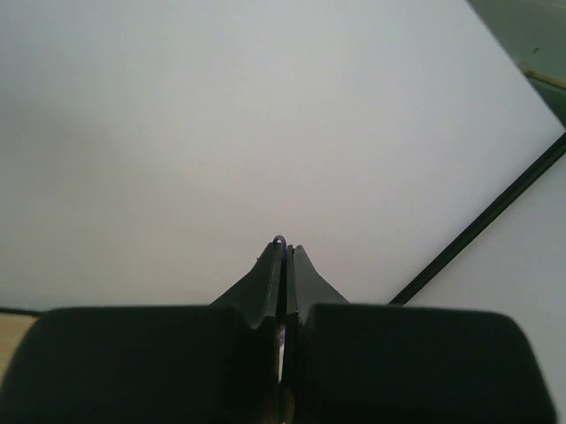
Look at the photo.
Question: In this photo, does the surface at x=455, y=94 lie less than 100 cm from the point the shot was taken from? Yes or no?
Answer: Yes

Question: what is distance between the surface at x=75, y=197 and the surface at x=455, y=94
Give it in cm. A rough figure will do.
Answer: Straight line: 77 cm.

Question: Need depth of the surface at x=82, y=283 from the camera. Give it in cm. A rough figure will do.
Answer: Estimated at 73 cm.

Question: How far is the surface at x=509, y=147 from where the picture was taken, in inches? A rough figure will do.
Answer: Looks like 35 in.

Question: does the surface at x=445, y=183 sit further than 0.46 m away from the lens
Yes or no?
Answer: Yes

